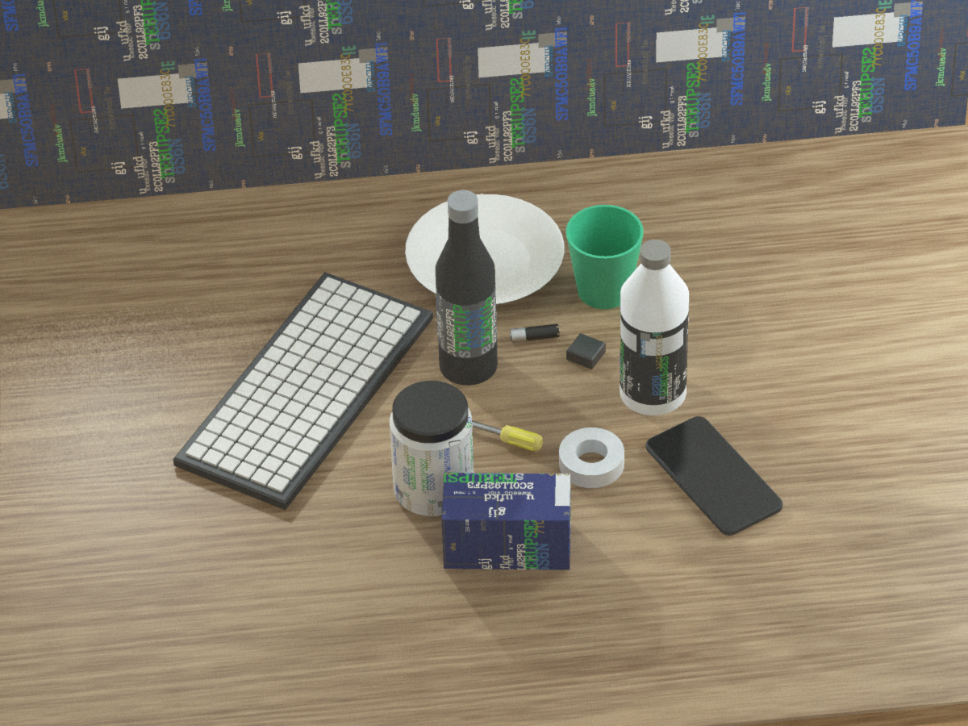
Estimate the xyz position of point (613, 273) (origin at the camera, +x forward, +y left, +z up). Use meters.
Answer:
(3.784, -0.133, 0.092)

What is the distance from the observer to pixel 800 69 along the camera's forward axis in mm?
4150

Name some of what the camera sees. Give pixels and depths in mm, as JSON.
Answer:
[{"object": "box", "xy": [506, 521], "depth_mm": 3533}, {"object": "jar", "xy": [428, 443], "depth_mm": 3556}]

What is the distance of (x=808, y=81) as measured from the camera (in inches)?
163.96

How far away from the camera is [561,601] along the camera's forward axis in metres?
3.555

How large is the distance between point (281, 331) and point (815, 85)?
0.747m

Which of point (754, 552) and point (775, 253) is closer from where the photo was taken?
point (754, 552)

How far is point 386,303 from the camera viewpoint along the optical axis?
3.824 metres

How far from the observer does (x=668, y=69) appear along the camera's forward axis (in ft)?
13.548

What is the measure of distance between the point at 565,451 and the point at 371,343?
9.93 inches

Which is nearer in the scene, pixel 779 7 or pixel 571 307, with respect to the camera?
pixel 571 307

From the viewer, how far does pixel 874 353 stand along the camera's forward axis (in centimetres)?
377.8

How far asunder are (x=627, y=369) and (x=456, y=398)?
20.8 centimetres

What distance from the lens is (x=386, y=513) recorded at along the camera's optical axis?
11.939 feet

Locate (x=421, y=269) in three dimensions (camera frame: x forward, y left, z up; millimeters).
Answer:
(3856, 65, 98)

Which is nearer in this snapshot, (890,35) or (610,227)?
(610,227)

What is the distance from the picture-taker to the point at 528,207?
3.911 m

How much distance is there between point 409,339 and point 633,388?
0.247m
